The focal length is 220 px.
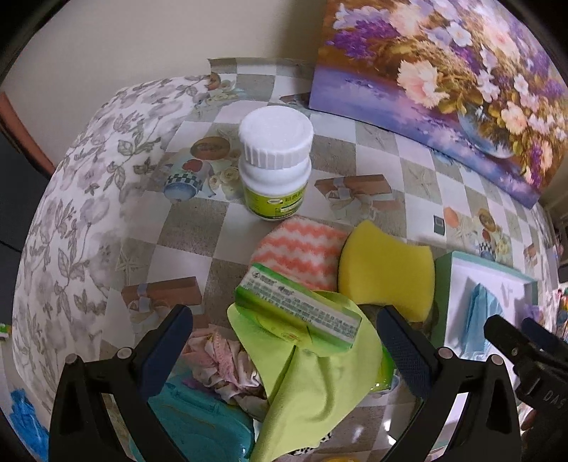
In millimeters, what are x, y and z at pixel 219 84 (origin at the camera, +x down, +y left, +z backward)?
(-275, 109, -291)

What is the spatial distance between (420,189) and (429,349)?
246 millimetres

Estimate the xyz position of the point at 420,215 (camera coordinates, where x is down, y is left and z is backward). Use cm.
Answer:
(-3.5, -17.0, -23.0)

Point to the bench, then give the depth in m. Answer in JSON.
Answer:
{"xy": [199, 227], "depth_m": 0.212}

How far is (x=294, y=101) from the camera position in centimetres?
28.7

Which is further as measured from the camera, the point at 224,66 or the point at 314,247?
the point at 224,66

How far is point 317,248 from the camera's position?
0.629 feet

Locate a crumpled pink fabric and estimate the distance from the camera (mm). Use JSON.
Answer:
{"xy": [219, 358], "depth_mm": 120}

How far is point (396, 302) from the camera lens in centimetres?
16.5

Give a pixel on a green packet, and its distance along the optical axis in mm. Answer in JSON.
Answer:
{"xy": [298, 312], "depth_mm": 99}

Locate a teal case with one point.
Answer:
(199, 430)

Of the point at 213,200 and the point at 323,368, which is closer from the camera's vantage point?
the point at 323,368

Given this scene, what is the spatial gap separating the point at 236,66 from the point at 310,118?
163 mm

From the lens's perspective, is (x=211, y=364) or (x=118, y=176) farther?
(x=118, y=176)

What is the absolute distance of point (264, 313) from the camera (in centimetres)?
10.1

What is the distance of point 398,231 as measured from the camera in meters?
0.22

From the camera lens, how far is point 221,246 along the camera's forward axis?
0.679 ft

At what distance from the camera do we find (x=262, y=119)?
130mm

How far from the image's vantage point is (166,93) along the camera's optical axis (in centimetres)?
29.5

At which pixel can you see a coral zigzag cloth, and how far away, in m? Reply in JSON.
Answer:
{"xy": [302, 252], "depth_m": 0.182}

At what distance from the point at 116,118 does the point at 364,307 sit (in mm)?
515

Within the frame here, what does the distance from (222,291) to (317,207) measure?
0.422 feet
